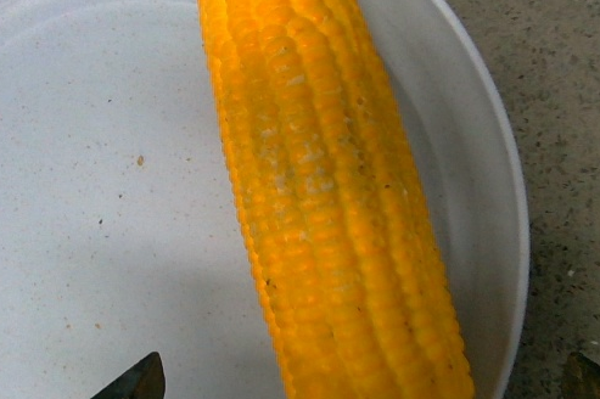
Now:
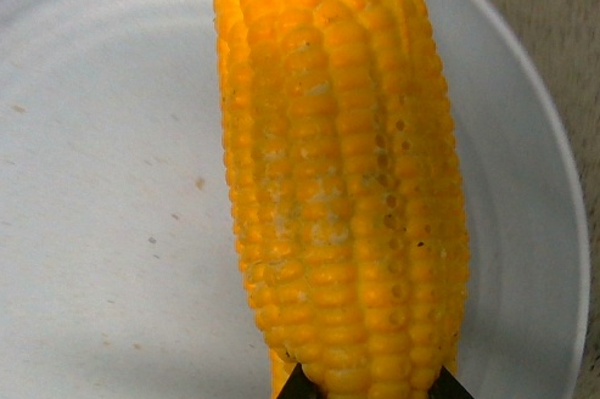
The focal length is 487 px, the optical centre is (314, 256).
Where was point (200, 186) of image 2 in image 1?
[140, 163]
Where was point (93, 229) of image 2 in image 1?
[43, 217]
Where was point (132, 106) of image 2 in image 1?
[66, 94]
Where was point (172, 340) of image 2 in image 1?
[131, 315]
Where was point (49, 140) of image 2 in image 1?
out of view
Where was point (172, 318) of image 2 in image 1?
[128, 294]
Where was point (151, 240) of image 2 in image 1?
[100, 221]
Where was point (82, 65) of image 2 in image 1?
[14, 60]
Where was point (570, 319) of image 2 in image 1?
[513, 245]
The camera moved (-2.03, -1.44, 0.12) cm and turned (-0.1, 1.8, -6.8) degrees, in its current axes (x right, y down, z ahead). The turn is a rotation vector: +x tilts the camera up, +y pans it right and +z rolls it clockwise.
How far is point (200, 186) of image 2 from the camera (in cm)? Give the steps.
Same point in image 1: (140, 163)
Lens distortion: small
With the camera's turn undone = (140, 163) rotated by (0.1, -1.8, 6.8) degrees = (135, 140)
Disparity in x = 135 - 200 = -65 px
Pixels from centre = 135 - 314 = -179 px
Depth = (focal length × move right - pixels from centre × move ahead) / disparity = (487 × (-2.03) - (-179) × 0.12) / (-65) = (-988.61 - (-21.48)) / (-65) = -967.13 / (-65) = 14.9 cm
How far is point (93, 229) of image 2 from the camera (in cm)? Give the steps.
Same point in image 1: (43, 217)
Lens distortion: small
With the camera's turn undone = (43, 217) rotated by (0.1, -1.8, 6.8) degrees = (29, 182)
Disparity in x = 29 - 93 = -64 px
Pixels from centre = 29 - 314 = -285 px
Depth = (focal length × move right - pixels from centre × move ahead) / disparity = (487 × (-2.03) - (-285) × 0.12) / (-64) = (-988.61 - (-34.2)) / (-64) = -954.41 / (-64) = 14.9 cm
